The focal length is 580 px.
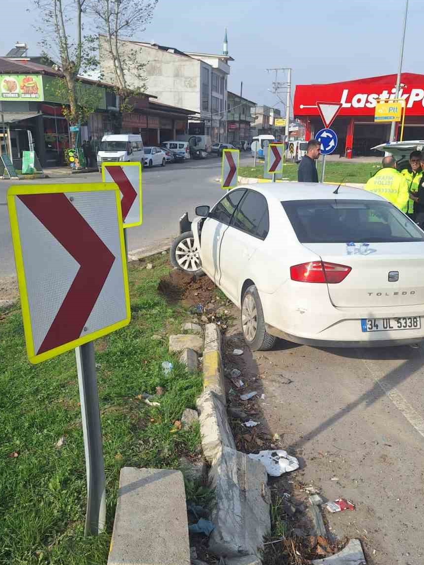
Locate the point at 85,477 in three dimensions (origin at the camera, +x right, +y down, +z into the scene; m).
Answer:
(-0.73, 1.13, 3.28)

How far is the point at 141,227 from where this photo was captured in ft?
47.5

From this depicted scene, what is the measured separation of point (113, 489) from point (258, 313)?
286cm

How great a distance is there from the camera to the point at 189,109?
78.4 m

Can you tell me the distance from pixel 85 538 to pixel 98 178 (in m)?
24.1

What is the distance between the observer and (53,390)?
4.45 m

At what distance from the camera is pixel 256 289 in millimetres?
5750

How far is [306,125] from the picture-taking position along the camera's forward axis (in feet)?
176

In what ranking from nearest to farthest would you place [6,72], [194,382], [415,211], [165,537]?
[165,537]
[194,382]
[415,211]
[6,72]

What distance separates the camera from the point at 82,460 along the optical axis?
3.43m

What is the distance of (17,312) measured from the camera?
6.70 m

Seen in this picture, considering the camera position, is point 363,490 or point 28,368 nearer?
point 363,490

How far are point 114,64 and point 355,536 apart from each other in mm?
46234

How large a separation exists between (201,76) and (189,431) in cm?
7852

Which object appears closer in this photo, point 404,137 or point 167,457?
point 167,457

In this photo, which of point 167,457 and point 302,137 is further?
point 302,137

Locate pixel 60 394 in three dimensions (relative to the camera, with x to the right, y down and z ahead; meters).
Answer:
(-1.16, 0.86, 4.39)

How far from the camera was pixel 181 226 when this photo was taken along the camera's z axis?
9.83m

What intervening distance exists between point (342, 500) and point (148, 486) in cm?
133

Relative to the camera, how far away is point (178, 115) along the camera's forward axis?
216 ft

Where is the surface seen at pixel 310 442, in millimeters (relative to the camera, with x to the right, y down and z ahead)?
(722, 1173, 4178)

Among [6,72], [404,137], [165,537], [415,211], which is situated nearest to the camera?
[165,537]

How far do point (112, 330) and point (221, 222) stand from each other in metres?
4.98
